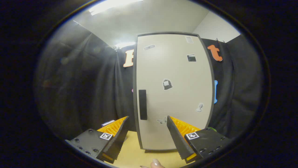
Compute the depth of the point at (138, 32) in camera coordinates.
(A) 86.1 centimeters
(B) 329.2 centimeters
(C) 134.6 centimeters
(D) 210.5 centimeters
(C) 134.6 centimeters
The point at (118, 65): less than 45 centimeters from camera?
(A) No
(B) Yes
(A) No
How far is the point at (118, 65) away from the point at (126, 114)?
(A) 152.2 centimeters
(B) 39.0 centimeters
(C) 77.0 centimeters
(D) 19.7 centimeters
(C) 77.0 centimeters
